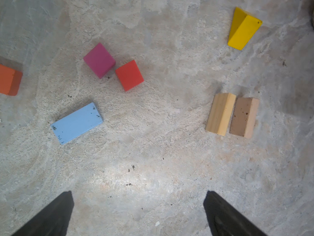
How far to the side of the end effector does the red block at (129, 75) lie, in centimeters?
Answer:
left: 1.0 centimeters
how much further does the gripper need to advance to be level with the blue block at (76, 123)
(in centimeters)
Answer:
10.3 centimeters
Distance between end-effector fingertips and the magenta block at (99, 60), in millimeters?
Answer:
158 millimeters
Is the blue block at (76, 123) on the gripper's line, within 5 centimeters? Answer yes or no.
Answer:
no
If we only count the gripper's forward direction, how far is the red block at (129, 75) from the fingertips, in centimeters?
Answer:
13.5 centimeters
